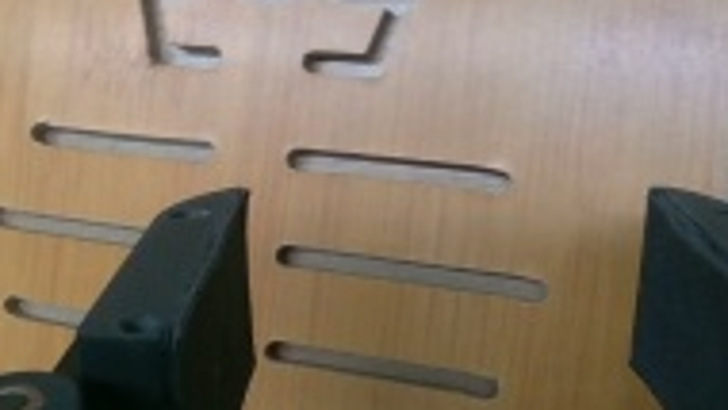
Estimate depth: pixel (680,147). Report lengths in mm. Just the number. 117
Estimate depth: pixel (530,396). Report lengths in mm. Just the number. 122
Estimate depth: pixel (281,193). Report lengths in mm. Just the number. 134
Estimate depth: pixel (542,67). Report lengths in mm. Just the number. 122
Estimate depth: pixel (270,78). Report lengths in mm. Just the number. 134
Estimate depth: pixel (664,82). Report lengths in mm. Just the number. 117
